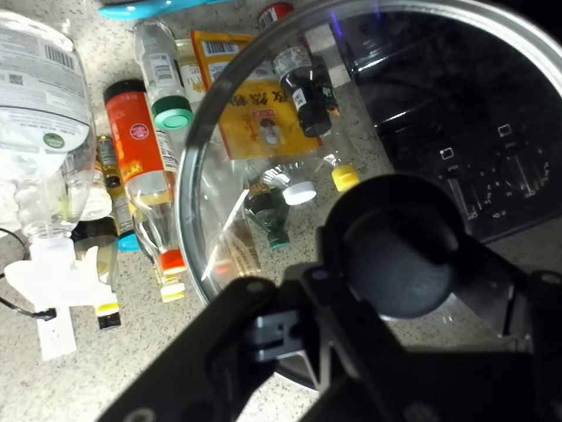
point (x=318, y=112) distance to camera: 49.0 centimetres
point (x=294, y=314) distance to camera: 11.7 centimetres
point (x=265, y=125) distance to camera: 51.4 centimetres
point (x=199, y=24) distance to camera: 51.3 centimetres
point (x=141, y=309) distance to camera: 84.4 centimetres
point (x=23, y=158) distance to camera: 40.7 centimetres
